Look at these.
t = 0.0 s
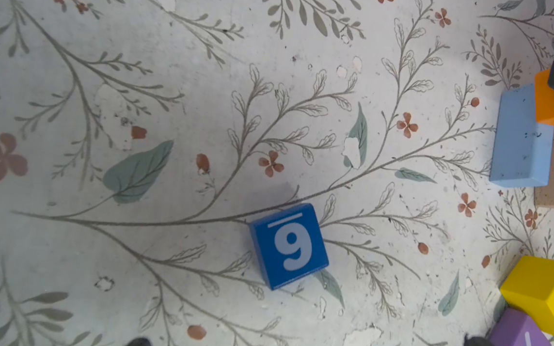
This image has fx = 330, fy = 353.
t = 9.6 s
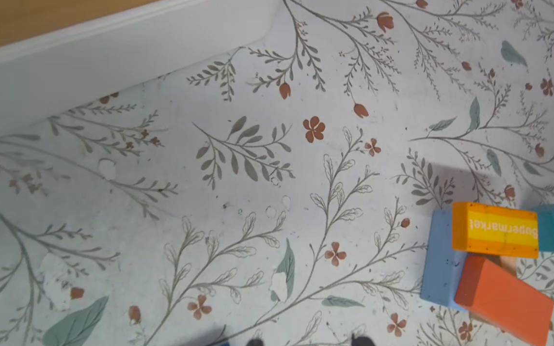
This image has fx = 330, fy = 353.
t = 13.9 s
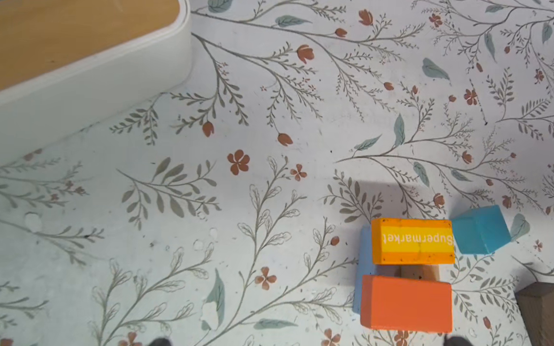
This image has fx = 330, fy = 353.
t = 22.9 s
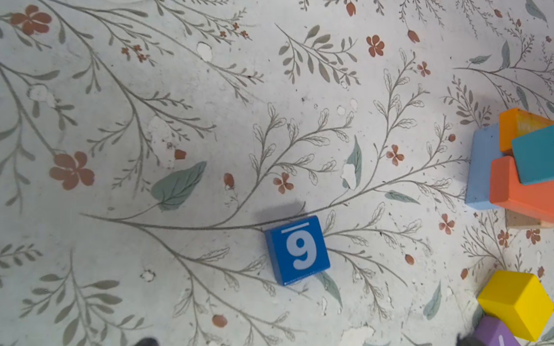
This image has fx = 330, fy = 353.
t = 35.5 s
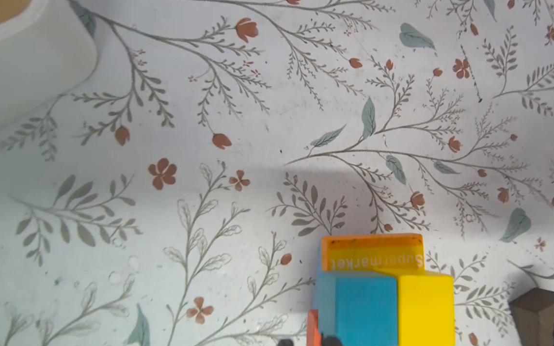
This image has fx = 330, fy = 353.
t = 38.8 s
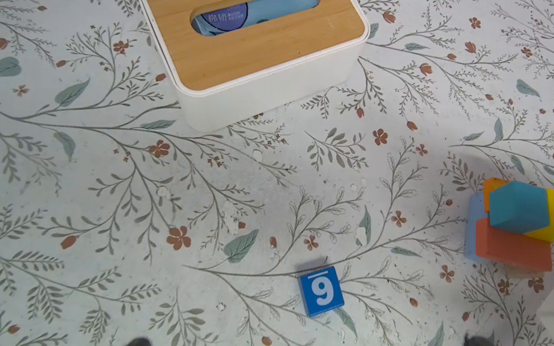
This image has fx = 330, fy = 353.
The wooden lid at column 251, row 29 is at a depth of 27.6 centimeters.
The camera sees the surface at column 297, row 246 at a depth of 28.1 centimeters.
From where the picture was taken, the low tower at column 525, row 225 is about 23.5 centimeters away.
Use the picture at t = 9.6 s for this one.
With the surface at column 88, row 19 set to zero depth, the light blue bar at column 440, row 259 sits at 6.7 centimeters.
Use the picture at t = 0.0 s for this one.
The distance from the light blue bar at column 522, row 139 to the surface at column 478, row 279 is 8.7 centimeters.
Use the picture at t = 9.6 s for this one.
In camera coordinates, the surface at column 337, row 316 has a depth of 20.7 centimeters.
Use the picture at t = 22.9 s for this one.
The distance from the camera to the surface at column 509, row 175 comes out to 19.8 centimeters.
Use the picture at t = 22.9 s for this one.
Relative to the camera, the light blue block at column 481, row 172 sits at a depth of 23.4 centimeters.
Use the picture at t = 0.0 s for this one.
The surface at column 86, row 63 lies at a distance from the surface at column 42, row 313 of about 9.7 centimeters.
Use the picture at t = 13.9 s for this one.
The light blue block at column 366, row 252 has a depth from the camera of 23.6 centimeters.
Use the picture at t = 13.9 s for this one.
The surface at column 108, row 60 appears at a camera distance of 18.1 centimeters.
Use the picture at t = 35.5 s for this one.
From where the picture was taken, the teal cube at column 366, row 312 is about 13.8 centimeters away.
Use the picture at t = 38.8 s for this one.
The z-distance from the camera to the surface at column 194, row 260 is 27.2 centimeters.
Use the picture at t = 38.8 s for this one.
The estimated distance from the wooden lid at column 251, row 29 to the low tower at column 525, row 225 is 26.6 centimeters.
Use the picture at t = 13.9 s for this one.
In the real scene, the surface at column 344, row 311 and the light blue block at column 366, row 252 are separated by 4.4 centimeters, point to point.
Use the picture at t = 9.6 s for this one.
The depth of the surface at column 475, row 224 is 18.9 centimeters.
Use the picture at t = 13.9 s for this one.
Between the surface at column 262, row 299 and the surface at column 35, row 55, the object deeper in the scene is the surface at column 262, row 299.
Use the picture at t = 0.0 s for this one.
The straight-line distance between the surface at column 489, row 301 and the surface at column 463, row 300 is 2.2 centimeters.
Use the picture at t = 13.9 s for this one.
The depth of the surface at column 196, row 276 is 22.2 centimeters.
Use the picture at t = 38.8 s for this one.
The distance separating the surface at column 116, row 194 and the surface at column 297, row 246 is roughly 15.4 centimeters.
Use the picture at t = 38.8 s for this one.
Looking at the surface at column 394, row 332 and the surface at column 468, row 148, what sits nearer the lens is the surface at column 394, row 332.
